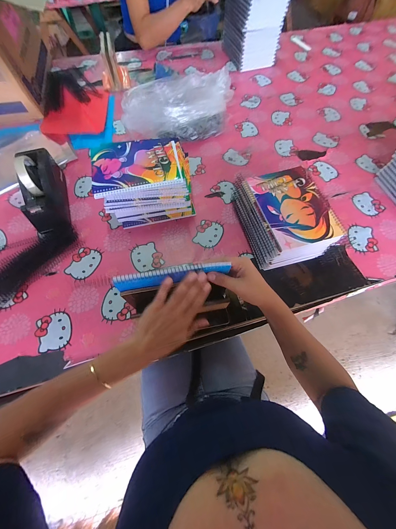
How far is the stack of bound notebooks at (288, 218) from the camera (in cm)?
50.6
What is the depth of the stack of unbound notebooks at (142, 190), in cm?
53.4
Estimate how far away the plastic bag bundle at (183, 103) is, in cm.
65.5
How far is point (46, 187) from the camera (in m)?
0.48
